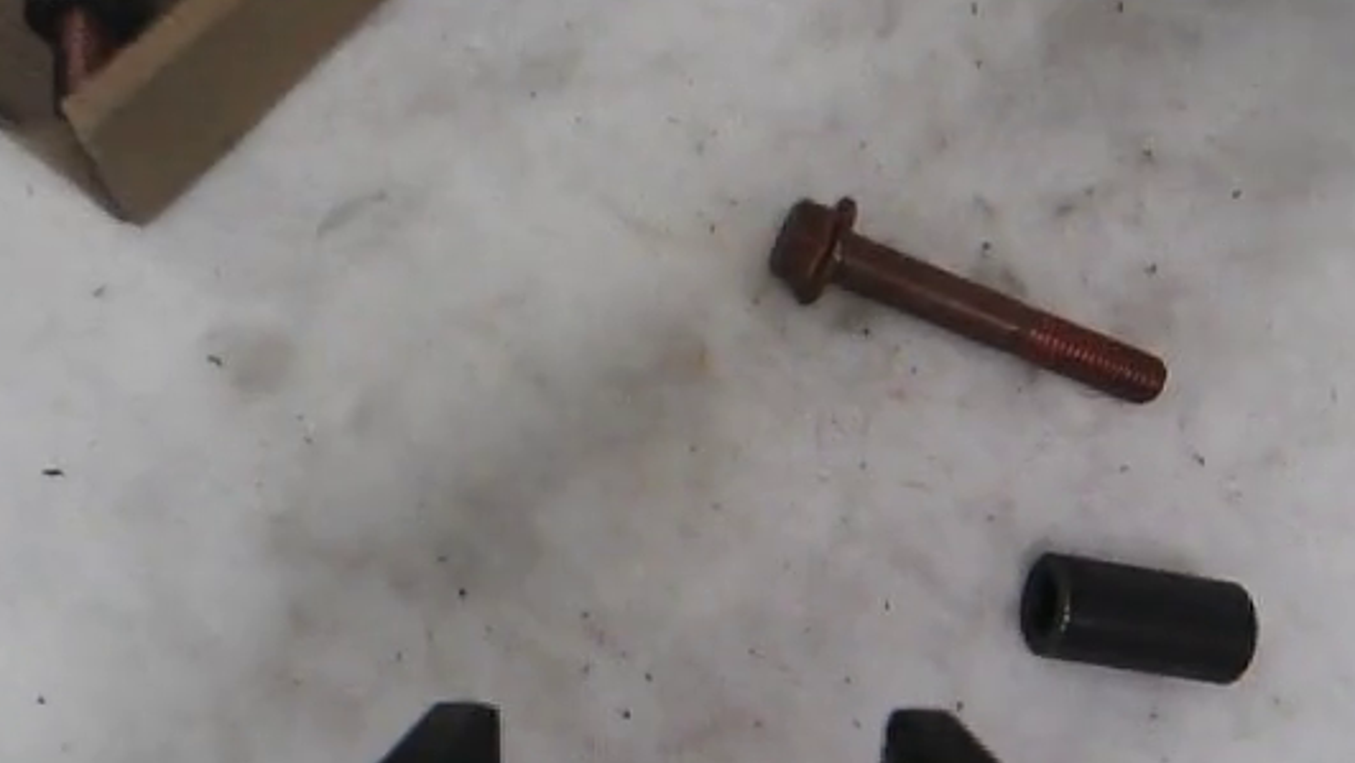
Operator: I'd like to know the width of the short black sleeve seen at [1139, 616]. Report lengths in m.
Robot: 0.017
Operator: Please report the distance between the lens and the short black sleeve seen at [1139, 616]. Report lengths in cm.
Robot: 20.6
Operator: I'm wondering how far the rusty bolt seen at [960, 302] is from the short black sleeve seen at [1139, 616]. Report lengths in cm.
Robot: 6.0
